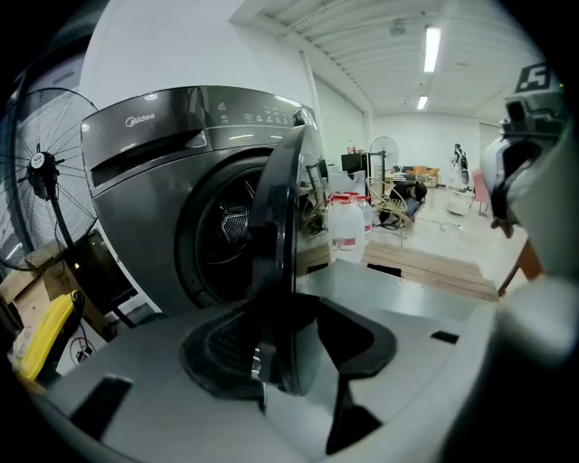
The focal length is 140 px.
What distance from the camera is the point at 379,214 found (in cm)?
180.9

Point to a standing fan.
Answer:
(41, 194)

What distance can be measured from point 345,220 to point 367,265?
0.416 metres

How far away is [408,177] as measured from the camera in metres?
3.680

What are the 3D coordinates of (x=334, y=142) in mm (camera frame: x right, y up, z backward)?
(853, 1698, -2234)

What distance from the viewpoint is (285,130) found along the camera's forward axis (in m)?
0.295

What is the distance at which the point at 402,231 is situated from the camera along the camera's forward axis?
5.295 ft

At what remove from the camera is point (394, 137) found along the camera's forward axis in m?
3.749

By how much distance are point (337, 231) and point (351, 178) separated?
2.532 feet

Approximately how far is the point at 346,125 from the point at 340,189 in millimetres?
2425

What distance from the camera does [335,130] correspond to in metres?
2.205

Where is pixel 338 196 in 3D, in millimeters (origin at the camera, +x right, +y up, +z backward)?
(327, 235, -853)

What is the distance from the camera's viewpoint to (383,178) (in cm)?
233.7

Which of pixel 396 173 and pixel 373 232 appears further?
pixel 396 173

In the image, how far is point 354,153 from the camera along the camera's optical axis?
2.004 meters

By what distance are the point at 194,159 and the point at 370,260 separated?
1224mm

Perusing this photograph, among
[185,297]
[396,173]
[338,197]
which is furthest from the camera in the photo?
[396,173]

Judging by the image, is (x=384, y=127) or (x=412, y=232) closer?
(x=412, y=232)
